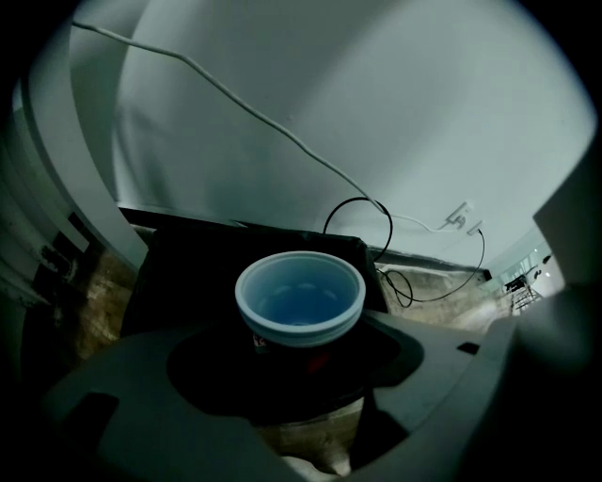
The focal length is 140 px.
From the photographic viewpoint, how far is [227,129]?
0.19 meters

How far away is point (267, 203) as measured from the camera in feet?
1.08

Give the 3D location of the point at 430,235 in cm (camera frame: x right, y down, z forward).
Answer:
(50.2, -1.9, 43.9)

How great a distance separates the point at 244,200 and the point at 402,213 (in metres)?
0.42

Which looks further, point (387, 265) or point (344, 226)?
point (387, 265)

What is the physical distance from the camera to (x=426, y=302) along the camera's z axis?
549 millimetres

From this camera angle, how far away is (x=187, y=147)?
7.92 inches

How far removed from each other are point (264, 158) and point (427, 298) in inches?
36.03

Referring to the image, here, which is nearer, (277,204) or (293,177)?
(293,177)

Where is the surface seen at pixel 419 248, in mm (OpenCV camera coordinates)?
(517, 32, 511)

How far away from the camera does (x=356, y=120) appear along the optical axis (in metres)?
0.18

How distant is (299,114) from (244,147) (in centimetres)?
11.1

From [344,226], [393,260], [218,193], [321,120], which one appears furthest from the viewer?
[393,260]

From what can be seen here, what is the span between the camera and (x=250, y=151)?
226 millimetres

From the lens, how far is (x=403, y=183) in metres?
0.27

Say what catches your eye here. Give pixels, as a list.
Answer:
- blue paper cup [299,299]
- black trash bin [187,260]
- white wall [376,113]

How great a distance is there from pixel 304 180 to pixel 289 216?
0.11 m

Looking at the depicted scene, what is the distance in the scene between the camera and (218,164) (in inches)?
9.47
